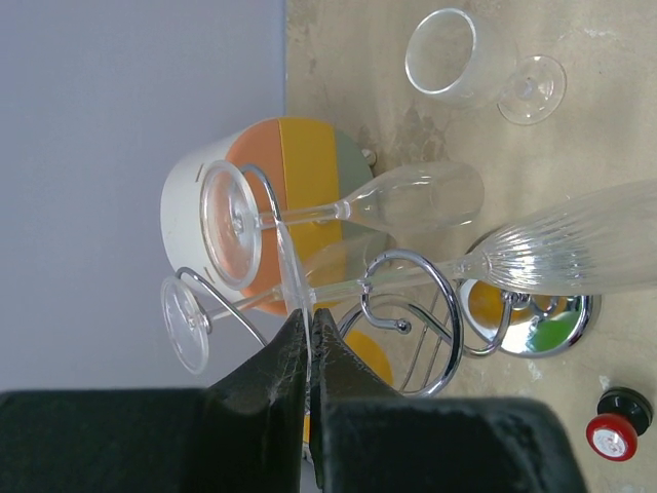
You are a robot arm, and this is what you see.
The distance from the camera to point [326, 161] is 0.479m.
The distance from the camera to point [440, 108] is 0.486m.
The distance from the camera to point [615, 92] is 0.361m.
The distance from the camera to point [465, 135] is 0.468m.
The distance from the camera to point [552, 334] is 0.406m.
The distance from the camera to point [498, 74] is 0.304m.
